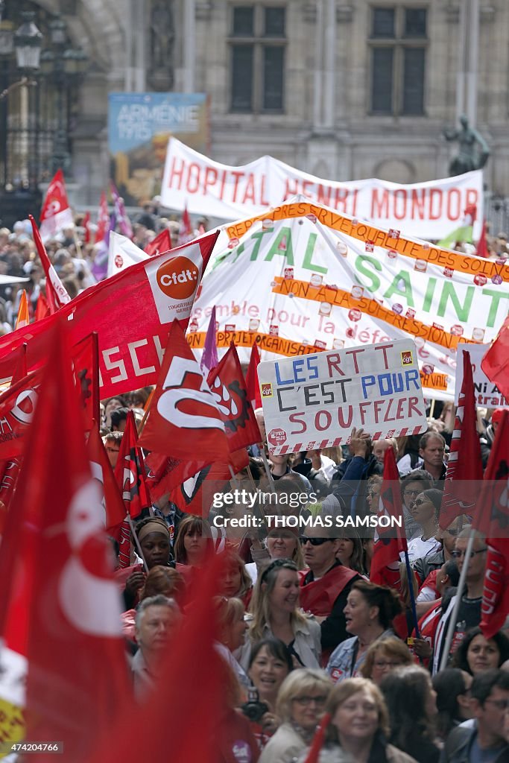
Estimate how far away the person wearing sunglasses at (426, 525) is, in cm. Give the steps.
Opposite edges: (425, 489), (423, 558)
Real span ≈ 32.0 cm
Span in the image = sqrt((425 - 423)^2 + (558 - 489)^2) = 69 px
Focal length ≈ 2830 px
Depth = focal length * real span / span in the image = 2830 * 32.0 / 69 = 1312.5 cm
